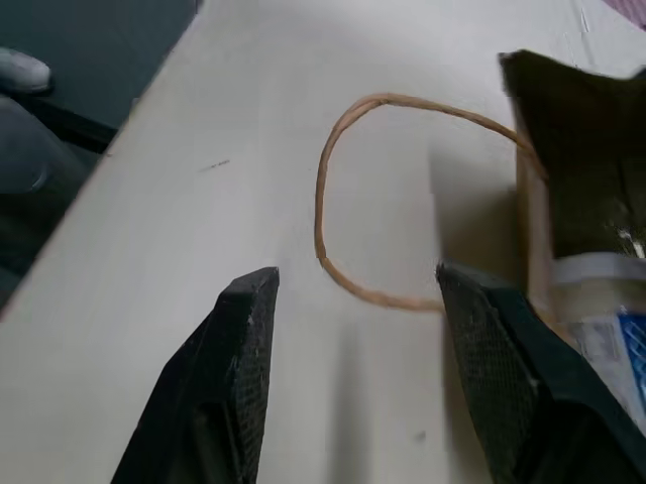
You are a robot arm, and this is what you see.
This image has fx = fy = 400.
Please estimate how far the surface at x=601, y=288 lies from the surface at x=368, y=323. Just about 9.9 cm.
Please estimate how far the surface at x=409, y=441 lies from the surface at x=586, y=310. Just about 9.4 cm.
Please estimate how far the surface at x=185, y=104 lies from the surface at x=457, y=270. Just about 15.8 cm.
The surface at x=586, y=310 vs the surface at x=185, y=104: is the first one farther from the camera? nope
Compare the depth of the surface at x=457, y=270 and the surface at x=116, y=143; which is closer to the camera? The surface at x=457, y=270, by the look of it.
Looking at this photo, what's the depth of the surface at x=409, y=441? That's 16.0 cm.
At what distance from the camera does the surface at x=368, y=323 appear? I'd estimate 17.7 cm.
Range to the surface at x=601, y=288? Looks like 16.6 cm.
